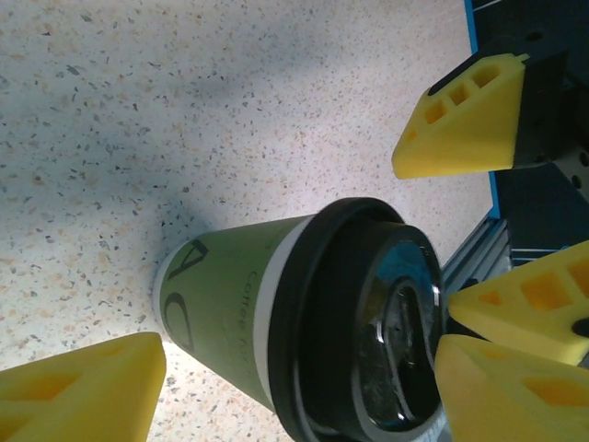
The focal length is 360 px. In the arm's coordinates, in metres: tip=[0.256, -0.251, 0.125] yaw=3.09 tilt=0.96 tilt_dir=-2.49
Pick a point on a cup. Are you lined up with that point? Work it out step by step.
Cup: at (230, 313)
Going straight down, the gripper lands at: (281, 347)
Error right in the picture ≈ 0.002 m
Error up in the picture ≈ 0.006 m
Picture right, in the arm's axes = (cos(yaw), sin(yaw)) = (cos(3.09), sin(3.09)) = (-0.999, 0.052)
Picture up, in the arm's axes = (-sin(yaw), cos(yaw)) = (-0.052, -0.999)
Move = error right × picture right + error up × picture up = 0.002 × (-0.999, 0.052) + 0.006 × (-0.052, -0.999) = (-0.002, -0.006) m
Goal = tip + move = (0.256, -0.251) + (-0.002, -0.006) = (0.254, -0.257) m
Length of the move = √((-0.002)² + (-0.006)²) = 0.006 m
Lined up (within 0.02 m)? 0.006 < 0.02, so yes
